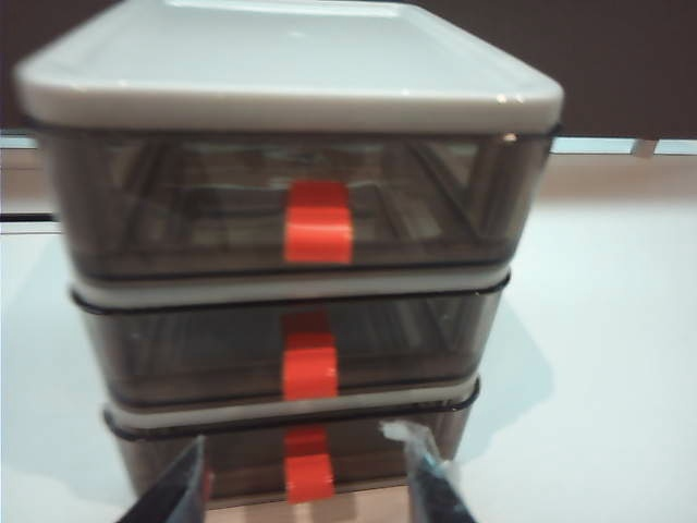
Q1. Distance from the drawer located at (288, 218) to the point at (108, 301)?
1: 0.7 inches
2: 1.2 inches
3: 2.2 inches
A1. 3

Q2. How far is the point at (184, 432) to the point at (154, 390)?
1: 0.7 inches
2: 1.5 inches
A2. 1

Q3. The point at (480, 82) is how far from the point at (478, 421)?
1: 6.3 inches
2: 2.9 inches
3: 1.3 inches
A3. 1

Q4. I'd like the distance from the camera to the drawer located at (288, 218).
1: 4.8 inches
2: 2.5 inches
A4. 1

